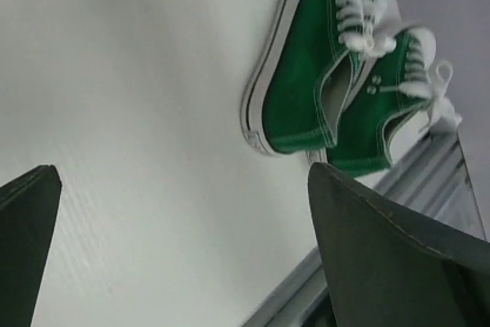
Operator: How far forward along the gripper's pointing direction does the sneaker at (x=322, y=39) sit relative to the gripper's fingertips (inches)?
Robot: 9.0 inches forward.
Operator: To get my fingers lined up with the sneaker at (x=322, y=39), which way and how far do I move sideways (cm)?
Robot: 12.1 centimetres right, roughly.
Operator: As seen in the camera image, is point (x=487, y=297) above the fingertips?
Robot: No.
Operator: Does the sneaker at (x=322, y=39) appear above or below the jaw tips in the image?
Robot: The sneaker at (x=322, y=39) appears above the jaw tips in the image.
